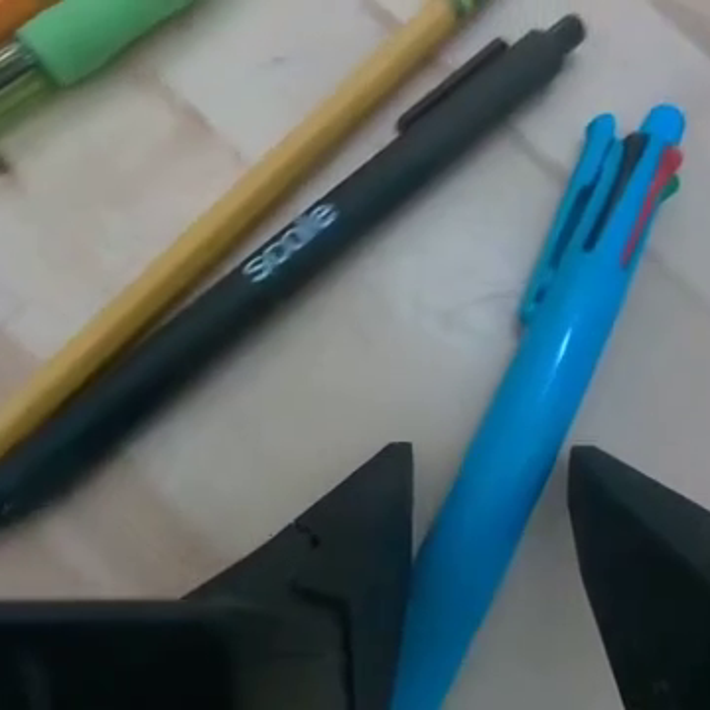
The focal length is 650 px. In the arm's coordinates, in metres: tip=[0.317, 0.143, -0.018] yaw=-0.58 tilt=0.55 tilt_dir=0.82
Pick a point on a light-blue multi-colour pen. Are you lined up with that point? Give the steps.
Light-blue multi-colour pen: at (539, 426)
Going straight down, the gripper lands at: (495, 469)
Offset right in the picture ≈ 0.005 m
Offset up in the picture ≈ 0.007 m
Picture right, in the arm's axes = (cos(yaw), sin(yaw)) = (cos(-0.58), sin(-0.58)) = (0.836, -0.548)
Picture up, in the arm's axes = (-sin(yaw), cos(yaw)) = (0.548, 0.836)
Move = offset right · picture right + offset up · picture up = 0.005 · (0.836, -0.548) + 0.007 · (0.548, 0.836) = (0.008, 0.003) m
New position = tip + move = (0.317, 0.143) + (0.008, 0.003) = (0.325, 0.146) m
Length of the move = √(0.008² + 0.003²) = 0.009 m
Lined up (within 0.02 m)? 0.009 < 0.02, so yes
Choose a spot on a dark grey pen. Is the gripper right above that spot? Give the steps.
Dark grey pen: at (253, 267)
Going straight down, the gripper lands at: (495, 469)
Offset right in the picture ≈ -0.041 m
Offset up in the picture ≈ 0.033 m
Picture right, in the arm's axes = (cos(yaw), sin(yaw)) = (cos(-0.58), sin(-0.58)) = (0.836, -0.548)
Picture up, in the arm's axes = (-sin(yaw), cos(yaw)) = (0.548, 0.836)
Move = offset right · picture right + offset up · picture up = -0.041 · (0.836, -0.548) + 0.033 · (0.548, 0.836) = (-0.016, 0.050) m
New position = tip + move = (0.317, 0.143) + (-0.016, 0.050) = (0.301, 0.193) m
Length of the move = √((-0.016)² + 0.050²) = 0.052 m
Lined up (within 0.02 m)? 0.052 ≥ 0.02, so no
